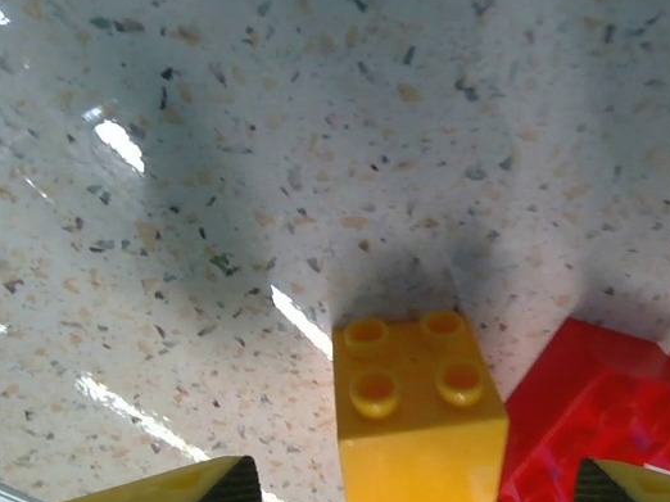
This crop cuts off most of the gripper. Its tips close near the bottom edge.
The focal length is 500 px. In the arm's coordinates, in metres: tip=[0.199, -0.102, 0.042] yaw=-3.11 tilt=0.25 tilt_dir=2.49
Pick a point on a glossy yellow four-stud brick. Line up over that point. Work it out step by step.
Glossy yellow four-stud brick: pixel (416, 416)
Going straight down, the gripper lands at: (413, 471)
Gap right in the image ≈ 0.000 m
Gap up in the image ≈ 0.012 m
Image right, in the arm's axes = (cos(yaw), sin(yaw)) = (cos(-3.11), sin(-3.11)) = (-1.000, -0.032)
Image up, in the arm's axes = (-sin(yaw), cos(yaw)) = (0.032, -1.000)
Move = gap right · image right + gap up · image up = 0.000 · (-1.000, -0.032) + 0.012 · (0.032, -1.000) = (0.000, -0.012) m
Goal = tip + move = (0.199, -0.102) + (0.000, -0.012) = (0.199, -0.114) m
Distance to move = √(0.000² + (-0.012)²) = 0.012 m
Lined up to begin with (within 0.02 m)? 0.012 < 0.02, so yes
